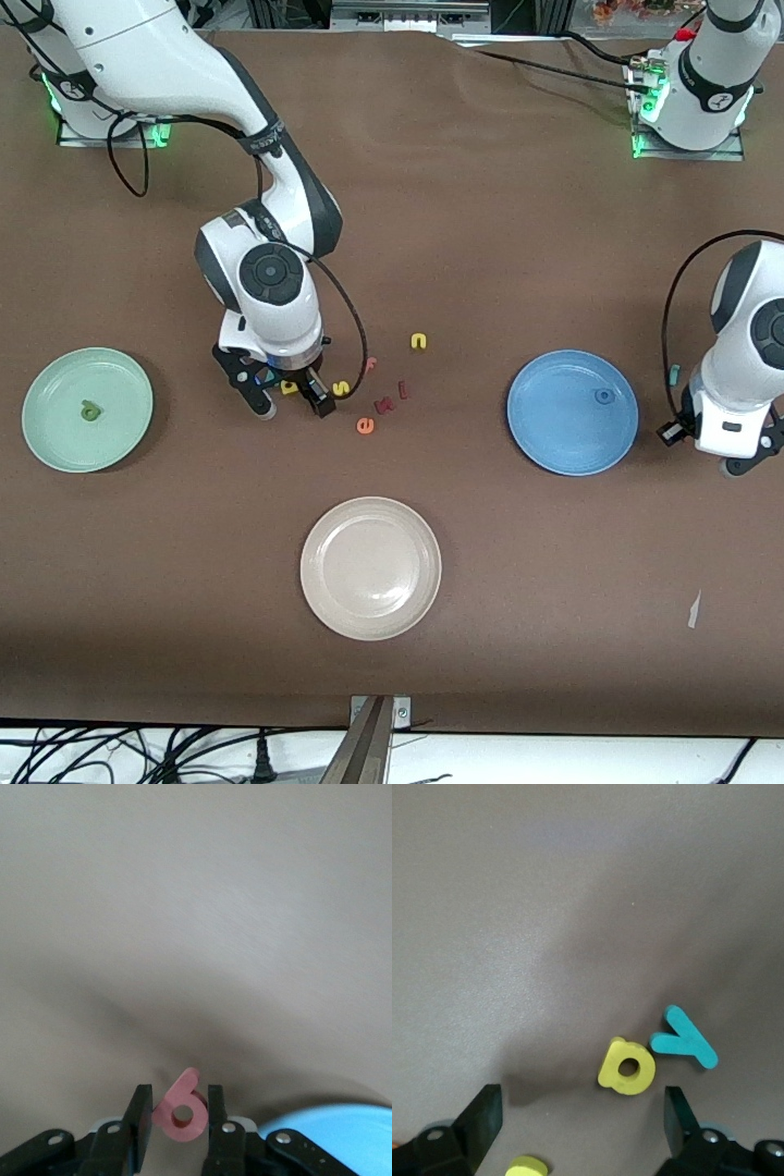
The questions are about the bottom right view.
The gripper tips — how far from the yellow rounded letter at (626,1067)? 27 mm
